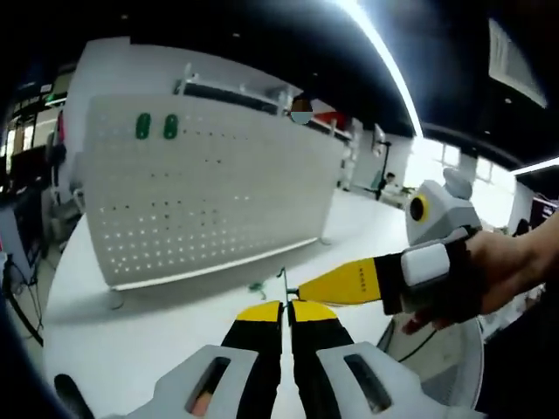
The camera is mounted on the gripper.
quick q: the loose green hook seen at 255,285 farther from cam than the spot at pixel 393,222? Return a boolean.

False

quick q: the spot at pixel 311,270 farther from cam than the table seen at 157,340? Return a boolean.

True

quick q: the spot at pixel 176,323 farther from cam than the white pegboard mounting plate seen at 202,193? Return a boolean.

False

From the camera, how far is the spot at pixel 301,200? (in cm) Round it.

55 cm.

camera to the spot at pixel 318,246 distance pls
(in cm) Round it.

I'd estimate 64 cm.

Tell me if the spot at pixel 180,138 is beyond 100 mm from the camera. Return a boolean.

True

